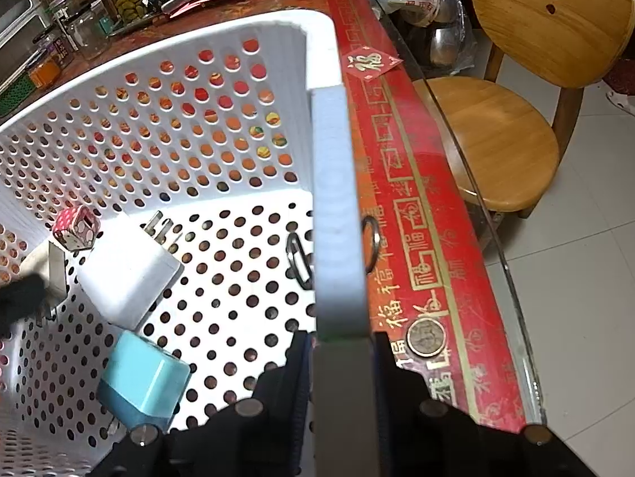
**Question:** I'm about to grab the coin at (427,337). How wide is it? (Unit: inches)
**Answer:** 0.9

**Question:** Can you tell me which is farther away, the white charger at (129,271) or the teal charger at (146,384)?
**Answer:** white charger

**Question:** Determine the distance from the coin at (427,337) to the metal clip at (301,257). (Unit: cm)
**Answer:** 9.3

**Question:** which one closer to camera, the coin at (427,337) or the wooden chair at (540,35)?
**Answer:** coin

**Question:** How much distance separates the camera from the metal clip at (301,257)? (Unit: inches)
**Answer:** 8.7

